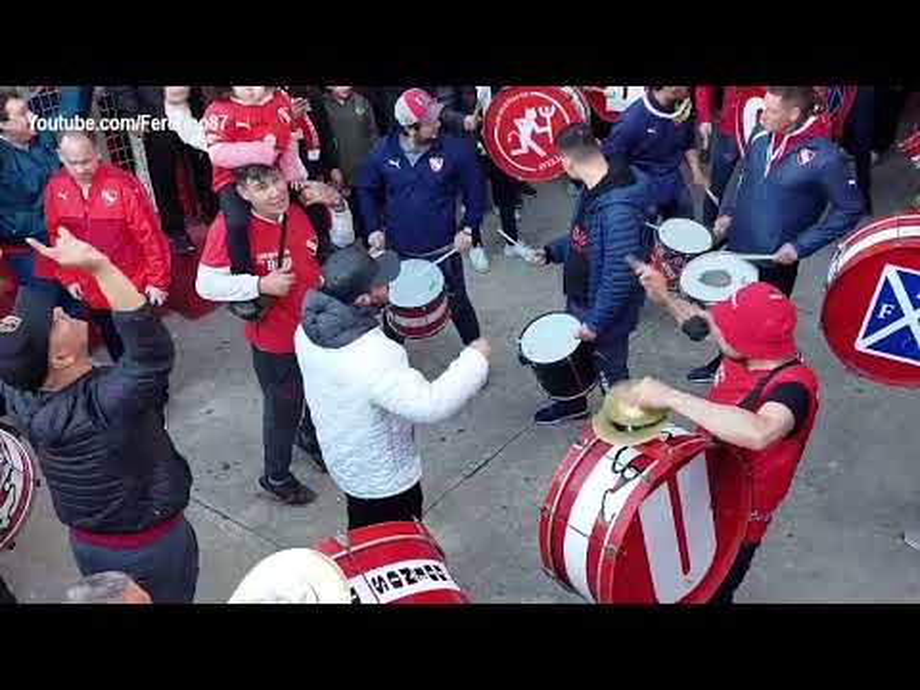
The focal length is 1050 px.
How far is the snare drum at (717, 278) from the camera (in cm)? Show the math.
Edges: (680, 293), (747, 260)
Real size ≈ 36.2 cm
Apparent size = √((747 − 680)² + (293 − 260)²) = 75 px
Depth = focal length × real size ÷ apparent size = 1050 × 36.2 ÷ 75 = 506.8 cm
